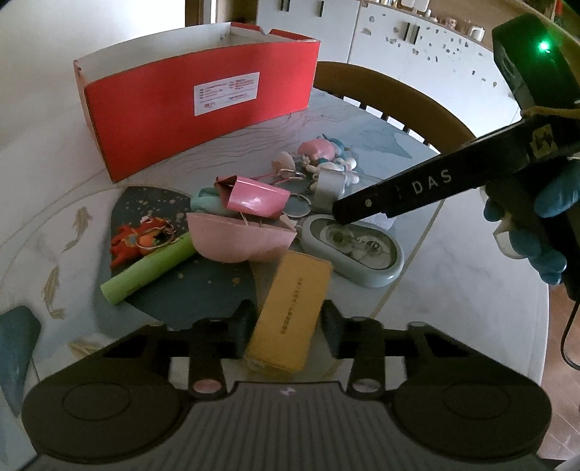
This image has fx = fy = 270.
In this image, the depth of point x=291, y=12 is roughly 1624 mm.
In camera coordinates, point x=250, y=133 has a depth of 304 mm.
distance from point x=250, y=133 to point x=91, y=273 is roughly 231 mm
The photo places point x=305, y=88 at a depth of 329 mm.
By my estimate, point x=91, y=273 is 171 mm from the camera.
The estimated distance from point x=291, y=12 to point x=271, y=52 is 2147 mm.
